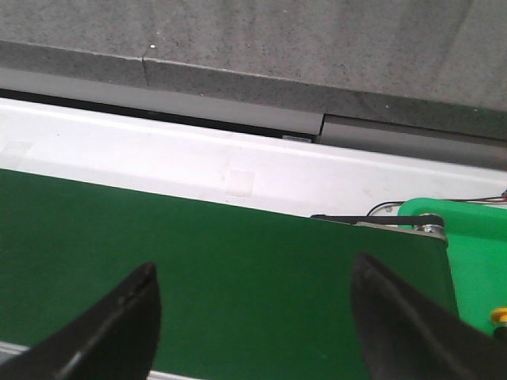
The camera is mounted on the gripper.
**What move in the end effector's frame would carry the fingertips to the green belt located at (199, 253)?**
left: 46 mm / down: 95 mm / forward: 177 mm

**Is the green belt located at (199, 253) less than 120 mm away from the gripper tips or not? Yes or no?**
no

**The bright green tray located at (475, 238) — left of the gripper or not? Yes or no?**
no

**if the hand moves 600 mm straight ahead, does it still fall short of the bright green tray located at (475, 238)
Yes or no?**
no

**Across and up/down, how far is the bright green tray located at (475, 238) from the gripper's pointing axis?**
right: 233 mm / down: 133 mm

